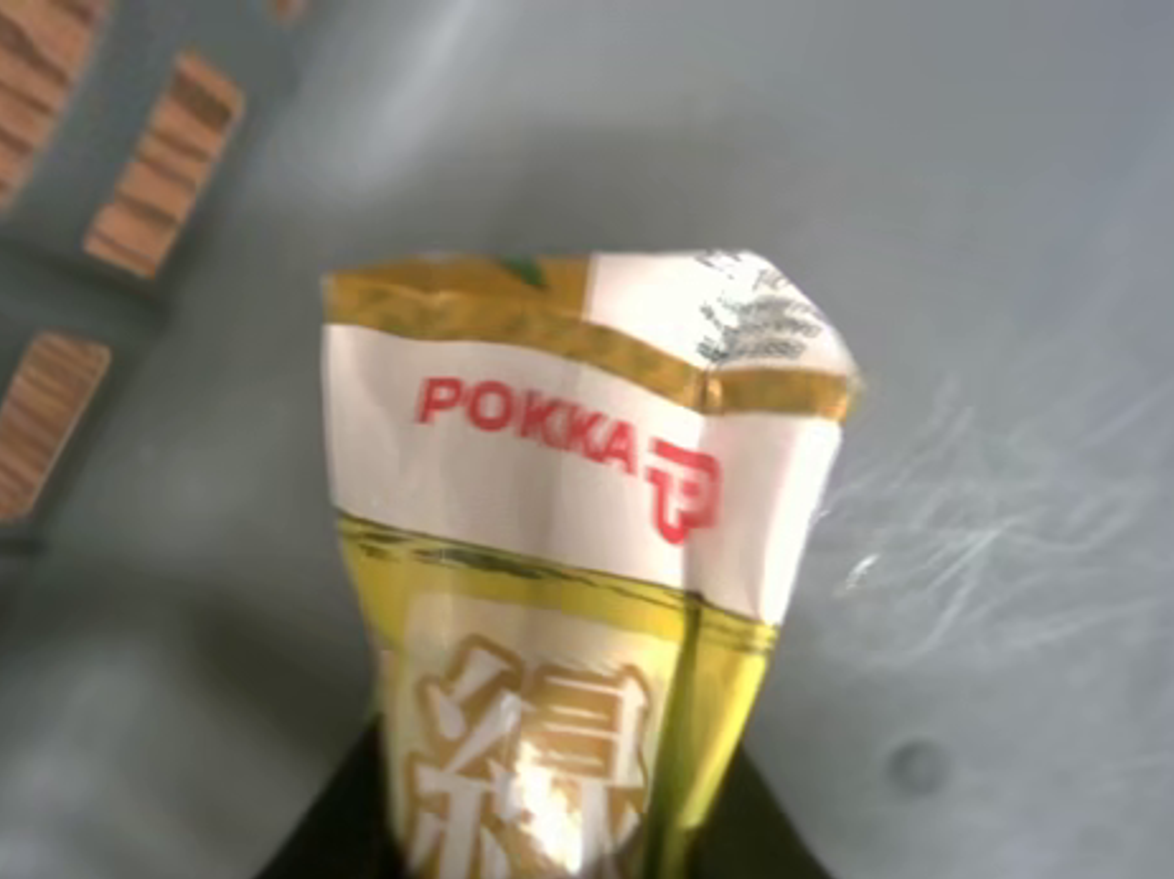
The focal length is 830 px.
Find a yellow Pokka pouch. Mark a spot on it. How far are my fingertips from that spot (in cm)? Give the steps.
Where the fingertips would meet: at (516, 752), depth ≈ 9.5 cm
Yellow Pokka pouch: at (590, 402), depth ≈ 6.9 cm
Ahead = object depth - fingertip depth = 6.9 - 9.5 = -2.6 cm
Right of the fingertips ≈ 0.6 cm
Down from the fingertips ≈ -3.8 cm
Total distance = √(ahead² + right² + down²) = √((-2.6)² + 0.6² + (-3.8)²) = 4.6 cm
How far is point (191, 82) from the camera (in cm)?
9.6
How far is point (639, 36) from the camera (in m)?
0.12
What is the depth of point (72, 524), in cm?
11.2
